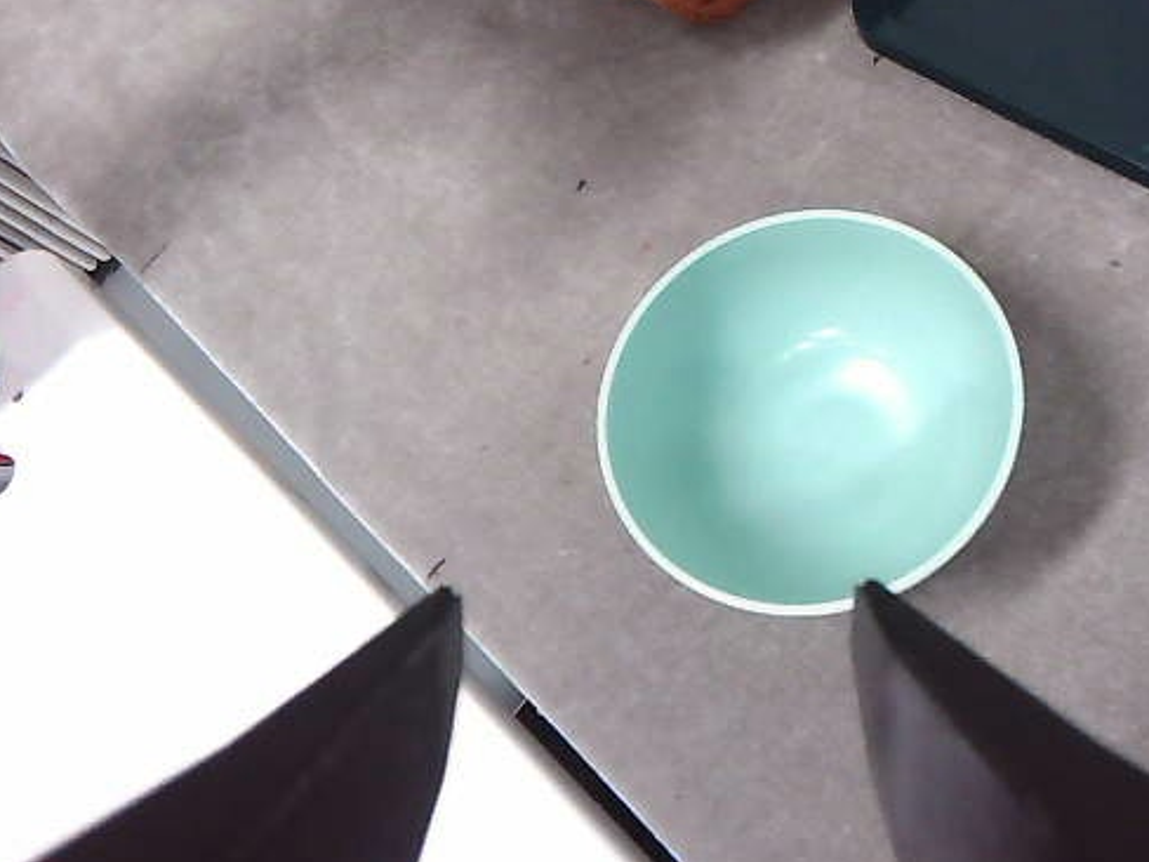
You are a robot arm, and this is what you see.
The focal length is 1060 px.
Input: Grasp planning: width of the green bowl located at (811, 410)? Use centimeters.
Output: roughly 12.6 cm
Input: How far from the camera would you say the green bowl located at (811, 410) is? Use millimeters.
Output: roughly 353 mm
